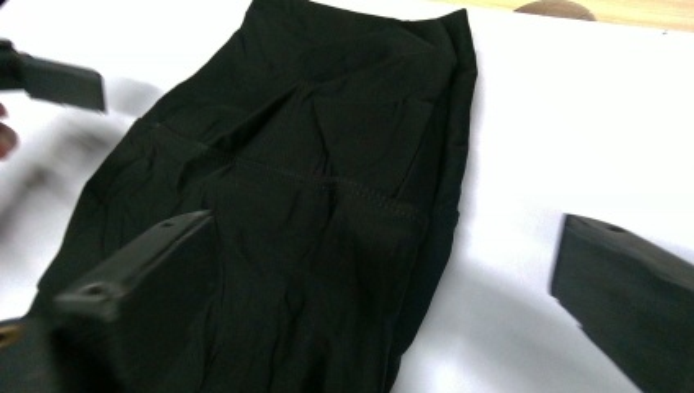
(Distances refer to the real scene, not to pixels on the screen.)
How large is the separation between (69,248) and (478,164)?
0.211 metres

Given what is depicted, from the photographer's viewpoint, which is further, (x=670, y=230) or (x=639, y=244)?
(x=670, y=230)

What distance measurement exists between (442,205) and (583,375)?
71mm

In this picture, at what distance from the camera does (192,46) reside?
260 mm

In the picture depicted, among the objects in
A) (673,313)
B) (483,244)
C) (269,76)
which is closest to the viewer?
(673,313)

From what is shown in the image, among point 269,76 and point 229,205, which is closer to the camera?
point 229,205

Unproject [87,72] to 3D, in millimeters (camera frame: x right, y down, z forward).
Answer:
(-151, -72, 206)

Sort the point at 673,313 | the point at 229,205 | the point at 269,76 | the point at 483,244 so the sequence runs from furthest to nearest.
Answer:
the point at 269,76
the point at 229,205
the point at 483,244
the point at 673,313

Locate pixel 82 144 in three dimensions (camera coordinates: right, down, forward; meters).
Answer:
(-0.187, -0.036, 0.250)

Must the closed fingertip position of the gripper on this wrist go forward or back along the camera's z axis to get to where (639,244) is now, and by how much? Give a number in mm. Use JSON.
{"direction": "back", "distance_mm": 43}

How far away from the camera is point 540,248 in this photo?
0.431 feet

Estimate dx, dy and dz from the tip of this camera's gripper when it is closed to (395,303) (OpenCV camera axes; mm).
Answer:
(8, 30, 8)

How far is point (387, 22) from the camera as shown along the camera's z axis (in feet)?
0.626

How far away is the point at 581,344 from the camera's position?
11.5 centimetres

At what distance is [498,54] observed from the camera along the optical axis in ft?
0.575

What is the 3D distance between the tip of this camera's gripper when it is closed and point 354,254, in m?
0.023

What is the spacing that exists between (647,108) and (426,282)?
114 millimetres

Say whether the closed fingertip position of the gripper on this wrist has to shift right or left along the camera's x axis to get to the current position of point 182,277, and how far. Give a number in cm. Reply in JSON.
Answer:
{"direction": "left", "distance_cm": 4.1}

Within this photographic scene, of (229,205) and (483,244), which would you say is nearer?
(483,244)

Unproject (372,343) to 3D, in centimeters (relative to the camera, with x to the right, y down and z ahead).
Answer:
(0.9, 4.9, 11.9)

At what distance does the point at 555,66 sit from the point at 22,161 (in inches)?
13.96

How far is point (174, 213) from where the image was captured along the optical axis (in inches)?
6.60

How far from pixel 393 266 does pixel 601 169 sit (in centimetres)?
9.0

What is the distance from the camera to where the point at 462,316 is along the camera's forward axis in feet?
0.424

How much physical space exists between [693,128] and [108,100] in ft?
1.108

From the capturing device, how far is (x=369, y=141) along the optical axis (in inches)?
5.70

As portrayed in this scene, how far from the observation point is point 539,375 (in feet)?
0.377
